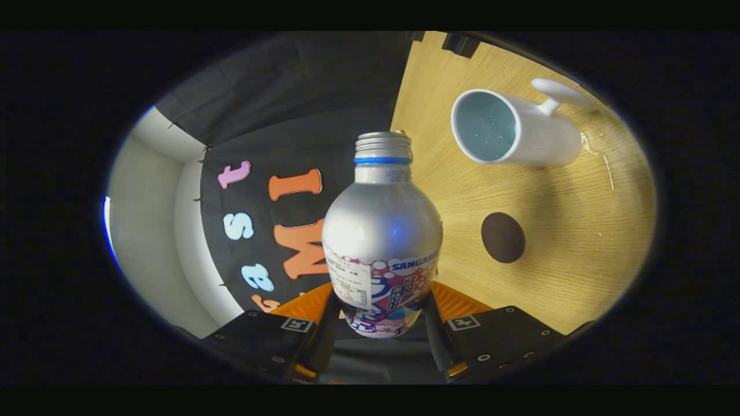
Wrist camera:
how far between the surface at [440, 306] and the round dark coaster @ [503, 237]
It's about 14.1 cm.
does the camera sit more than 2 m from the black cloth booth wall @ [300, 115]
no
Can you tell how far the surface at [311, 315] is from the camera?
Estimated at 8.7 cm.
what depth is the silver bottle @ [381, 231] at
That's 7.7 cm.
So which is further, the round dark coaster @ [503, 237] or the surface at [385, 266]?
The round dark coaster @ [503, 237], I'd say.
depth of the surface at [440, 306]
Roughly 9.3 cm.
